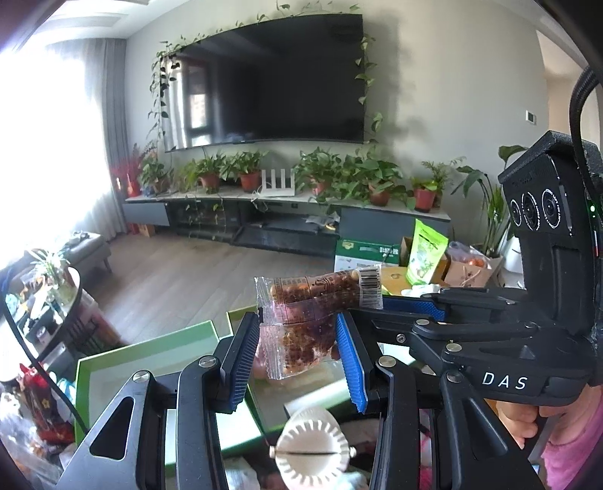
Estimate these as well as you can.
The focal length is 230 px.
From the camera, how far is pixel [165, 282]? 123.2 cm
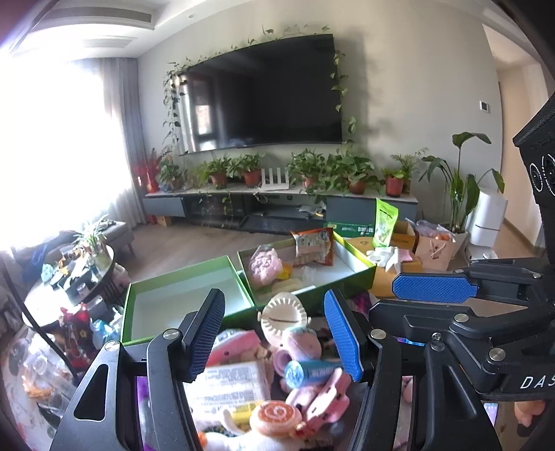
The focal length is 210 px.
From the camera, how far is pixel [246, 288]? 43.5 cm
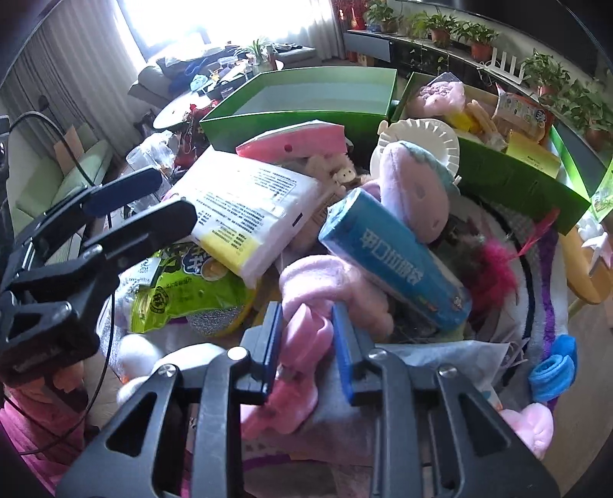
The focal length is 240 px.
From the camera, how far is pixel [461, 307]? 12.3 cm
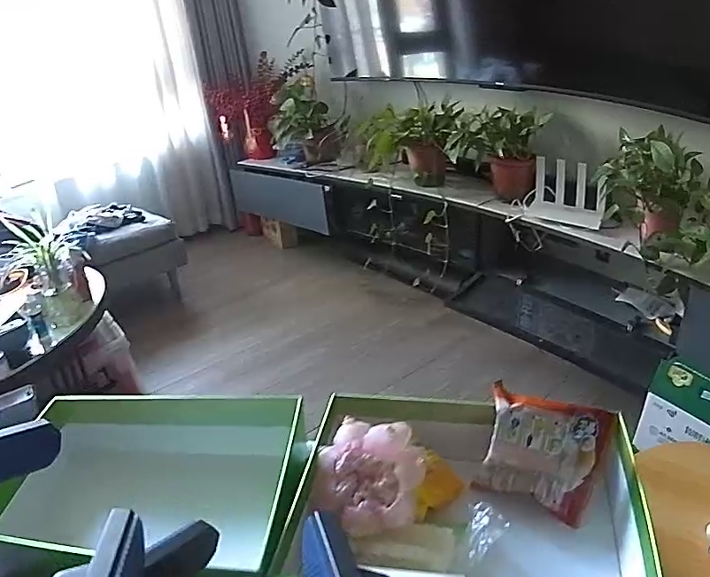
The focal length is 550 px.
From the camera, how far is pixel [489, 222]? 157.9 cm
